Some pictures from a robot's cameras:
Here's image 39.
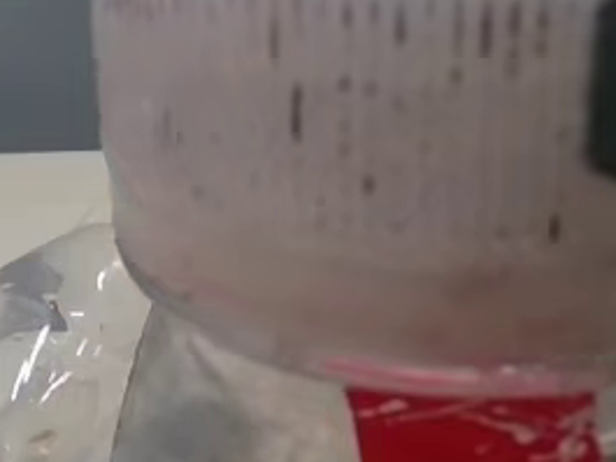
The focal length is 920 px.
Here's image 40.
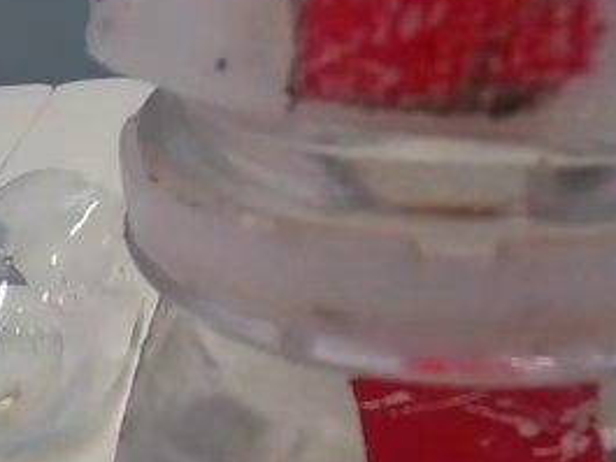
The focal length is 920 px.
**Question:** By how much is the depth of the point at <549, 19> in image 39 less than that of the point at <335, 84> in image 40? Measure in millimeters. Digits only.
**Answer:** 33

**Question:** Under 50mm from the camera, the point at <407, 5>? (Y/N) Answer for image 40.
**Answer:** N

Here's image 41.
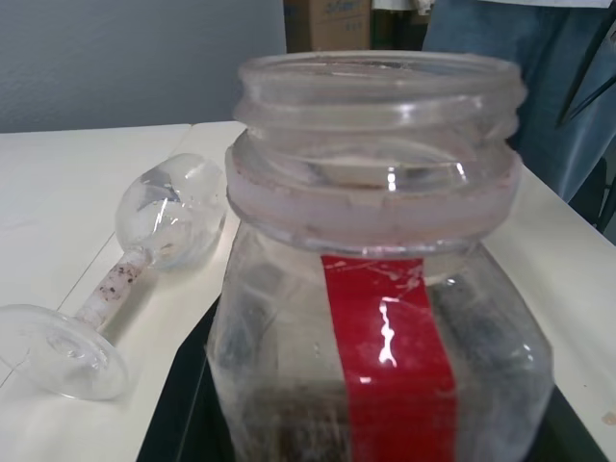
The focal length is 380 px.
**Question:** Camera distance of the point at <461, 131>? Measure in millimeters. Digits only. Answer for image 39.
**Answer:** 53

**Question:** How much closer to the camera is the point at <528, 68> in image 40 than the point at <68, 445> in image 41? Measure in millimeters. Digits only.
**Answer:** 110

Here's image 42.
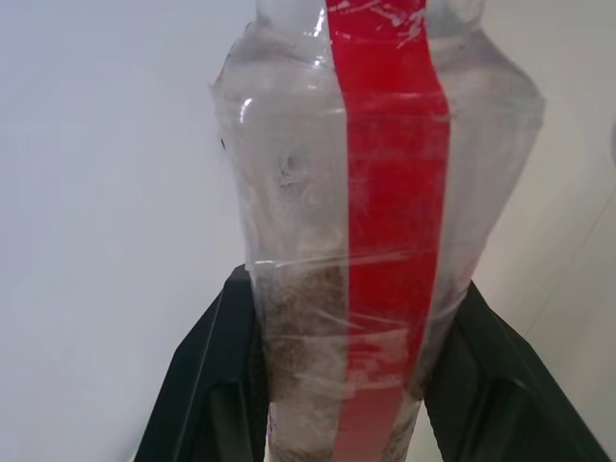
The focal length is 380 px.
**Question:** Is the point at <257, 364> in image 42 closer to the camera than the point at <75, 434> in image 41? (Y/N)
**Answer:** Y

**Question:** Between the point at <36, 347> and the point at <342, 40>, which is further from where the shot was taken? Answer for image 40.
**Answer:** point at <36, 347>

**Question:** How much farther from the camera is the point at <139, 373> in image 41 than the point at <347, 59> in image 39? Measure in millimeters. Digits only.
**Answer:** 161

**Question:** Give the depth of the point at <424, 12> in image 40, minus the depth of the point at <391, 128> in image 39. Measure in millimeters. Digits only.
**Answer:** 21

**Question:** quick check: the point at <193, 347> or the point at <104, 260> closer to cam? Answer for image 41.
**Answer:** point at <193, 347>

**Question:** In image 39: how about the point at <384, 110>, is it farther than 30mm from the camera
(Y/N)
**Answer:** Y

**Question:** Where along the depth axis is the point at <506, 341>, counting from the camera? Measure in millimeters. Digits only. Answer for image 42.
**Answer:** 63

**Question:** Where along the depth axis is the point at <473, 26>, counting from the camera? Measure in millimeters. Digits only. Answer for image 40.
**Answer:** 74

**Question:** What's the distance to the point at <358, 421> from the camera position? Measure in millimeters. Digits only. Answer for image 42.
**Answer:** 74

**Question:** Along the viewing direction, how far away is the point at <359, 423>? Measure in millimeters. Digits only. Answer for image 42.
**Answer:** 74

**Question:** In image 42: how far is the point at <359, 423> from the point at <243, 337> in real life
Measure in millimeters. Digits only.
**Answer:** 31

